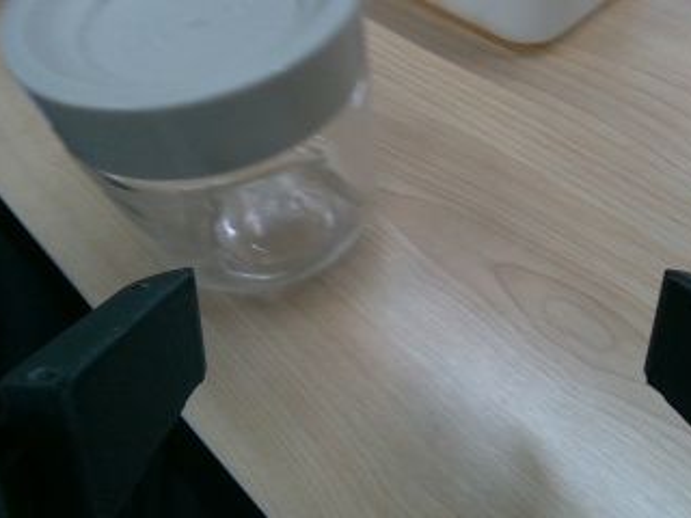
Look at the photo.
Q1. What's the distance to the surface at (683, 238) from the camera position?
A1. 15.7 cm.

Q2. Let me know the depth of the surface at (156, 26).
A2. 11.2 cm.

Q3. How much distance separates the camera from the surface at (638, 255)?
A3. 15.5 cm.

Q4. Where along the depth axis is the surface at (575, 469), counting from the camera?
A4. 12.3 cm.

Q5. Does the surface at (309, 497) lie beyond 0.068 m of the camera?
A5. Yes.

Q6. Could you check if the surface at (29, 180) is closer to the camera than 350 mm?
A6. Yes.

